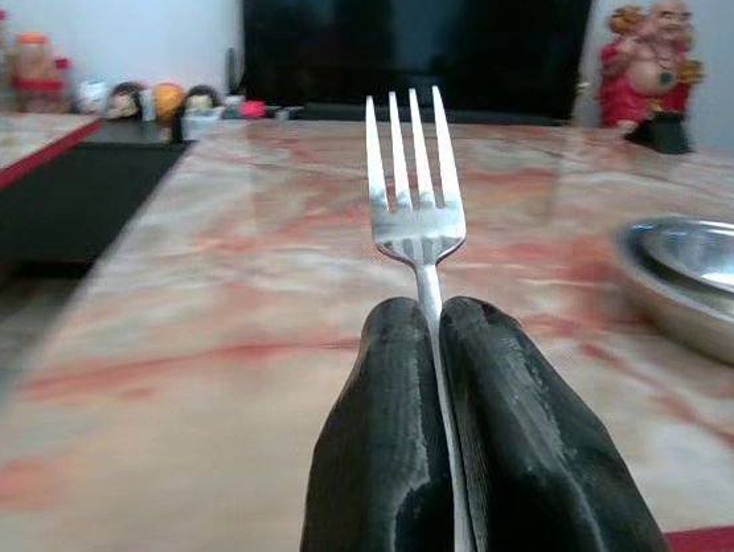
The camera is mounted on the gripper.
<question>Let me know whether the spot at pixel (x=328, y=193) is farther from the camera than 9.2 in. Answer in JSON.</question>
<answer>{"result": true}</answer>
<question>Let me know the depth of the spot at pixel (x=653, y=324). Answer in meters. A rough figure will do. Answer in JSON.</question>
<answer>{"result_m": 0.34}</answer>
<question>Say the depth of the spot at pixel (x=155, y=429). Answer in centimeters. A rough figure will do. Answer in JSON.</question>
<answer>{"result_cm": 25}</answer>
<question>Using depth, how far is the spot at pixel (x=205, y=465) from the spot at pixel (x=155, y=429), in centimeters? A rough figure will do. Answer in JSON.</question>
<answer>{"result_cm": 3}</answer>
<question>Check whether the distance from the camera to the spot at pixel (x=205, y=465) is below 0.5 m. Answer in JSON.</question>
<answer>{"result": true}</answer>
